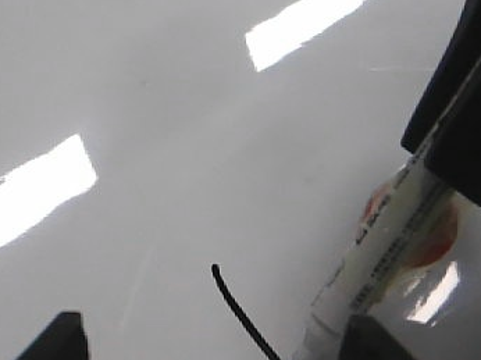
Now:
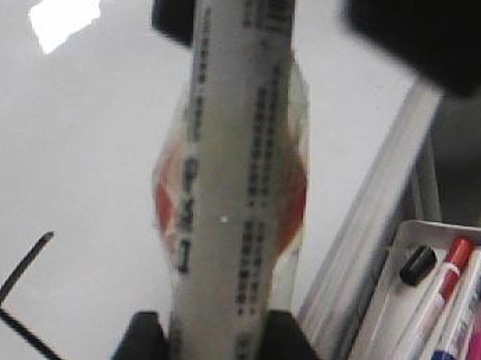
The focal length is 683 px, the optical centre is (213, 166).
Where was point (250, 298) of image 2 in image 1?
moved
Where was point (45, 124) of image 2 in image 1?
[362, 159]
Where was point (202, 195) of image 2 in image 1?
moved
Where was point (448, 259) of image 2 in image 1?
out of view
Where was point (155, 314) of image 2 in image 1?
on the gripper
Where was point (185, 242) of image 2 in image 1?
moved
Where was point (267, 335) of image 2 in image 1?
on the gripper
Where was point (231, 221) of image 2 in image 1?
moved
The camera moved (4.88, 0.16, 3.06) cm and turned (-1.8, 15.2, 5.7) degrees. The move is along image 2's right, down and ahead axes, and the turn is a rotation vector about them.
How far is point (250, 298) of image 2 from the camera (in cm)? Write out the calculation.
Same point in image 1: it moved, so can't triangulate
Depth by eye ~ 10.5 cm
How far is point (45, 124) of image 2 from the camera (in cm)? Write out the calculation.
Same point in image 1: (362, 159)
Lens distortion: small
Without the rotation = (362, 159) rotated by (1.8, -15.2, -5.7) degrees = (176, 132)
Disparity in x = 176 - 45 = 131 px
Pixels from centre = 176 - 213 = -37 px
Depth = (focal length * move right - pixels from centre * move ahead) / disparity = (683 * 4.88 - (-37) * 3.06) / 131 = (3333.04 - (-113.22)) / 131 = 3446.26 / 131 = 26.3 cm
